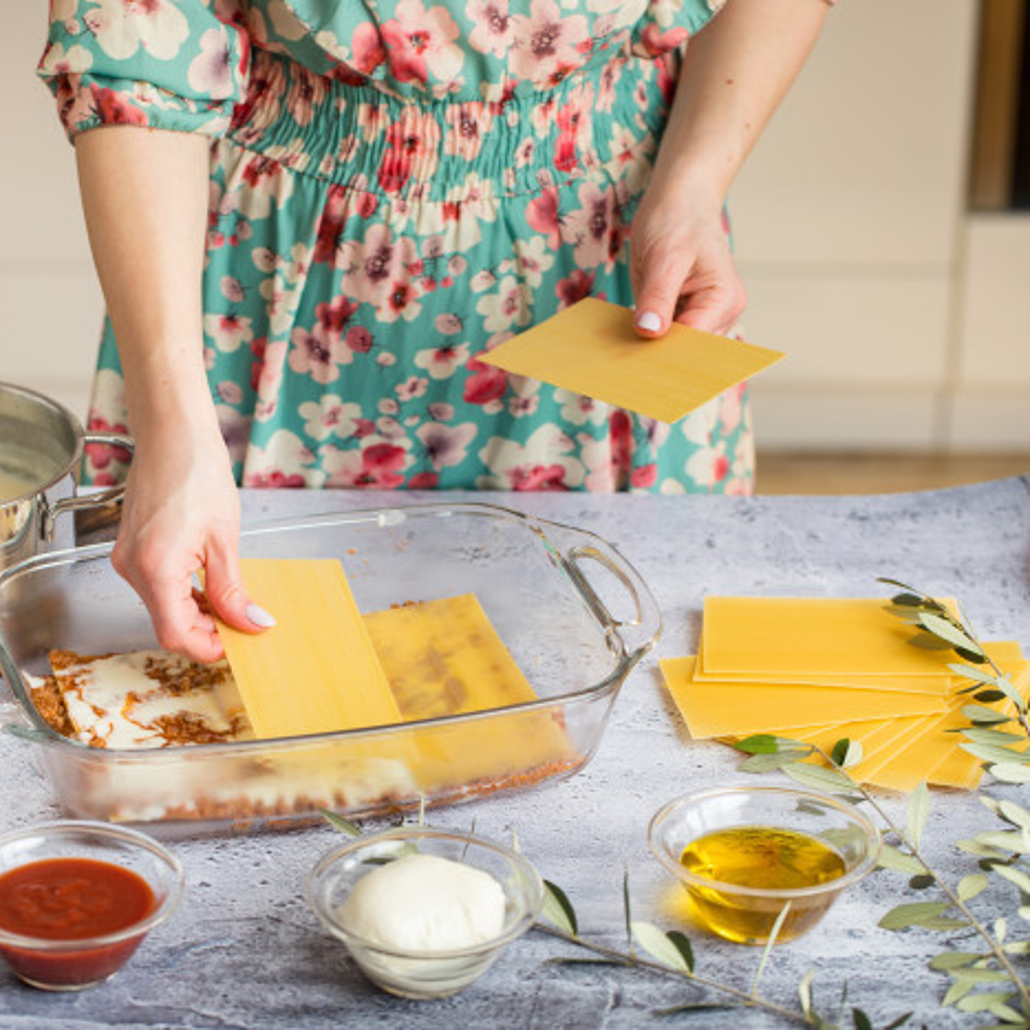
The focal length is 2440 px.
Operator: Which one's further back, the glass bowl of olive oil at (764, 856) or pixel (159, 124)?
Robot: The farther one is pixel (159, 124).
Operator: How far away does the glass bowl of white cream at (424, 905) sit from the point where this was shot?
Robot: That's 117 centimeters.
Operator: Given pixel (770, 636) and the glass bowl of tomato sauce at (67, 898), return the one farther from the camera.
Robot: Pixel (770, 636) is further.
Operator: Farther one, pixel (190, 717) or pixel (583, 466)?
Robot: pixel (583, 466)
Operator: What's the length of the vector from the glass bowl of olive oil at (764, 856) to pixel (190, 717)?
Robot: It's about 33 centimeters.
